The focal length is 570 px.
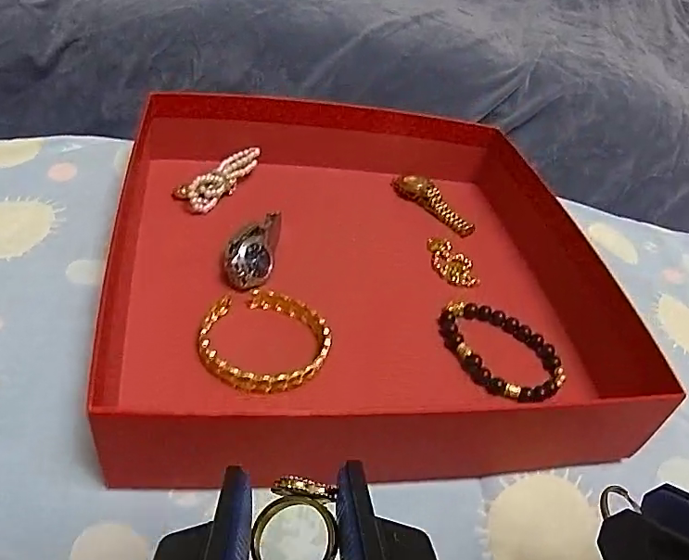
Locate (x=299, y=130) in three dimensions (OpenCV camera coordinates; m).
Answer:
(-0.028, -0.098, 0.366)

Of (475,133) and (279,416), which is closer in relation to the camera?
(279,416)

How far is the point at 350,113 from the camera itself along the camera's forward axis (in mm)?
366

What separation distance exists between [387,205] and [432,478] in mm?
196

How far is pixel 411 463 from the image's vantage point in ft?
0.68

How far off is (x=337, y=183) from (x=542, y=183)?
0.433 ft

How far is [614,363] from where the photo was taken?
267 mm

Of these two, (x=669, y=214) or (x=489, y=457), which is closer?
(x=489, y=457)

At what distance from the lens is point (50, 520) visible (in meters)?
0.17

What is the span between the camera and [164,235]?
0.987 feet

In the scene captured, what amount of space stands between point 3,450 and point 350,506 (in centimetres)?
15.7

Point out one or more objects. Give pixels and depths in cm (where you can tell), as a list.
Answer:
- red tray (370, 440): 19.0 cm
- gold ring (290, 542)

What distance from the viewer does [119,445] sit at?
168 mm

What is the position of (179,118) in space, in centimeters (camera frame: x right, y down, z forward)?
(-10.2, -10.4, 34.4)

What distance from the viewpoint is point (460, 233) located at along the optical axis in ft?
1.18

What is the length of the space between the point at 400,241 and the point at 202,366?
0.498 ft

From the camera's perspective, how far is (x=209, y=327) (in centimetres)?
25.6

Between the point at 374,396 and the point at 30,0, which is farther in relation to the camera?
the point at 30,0
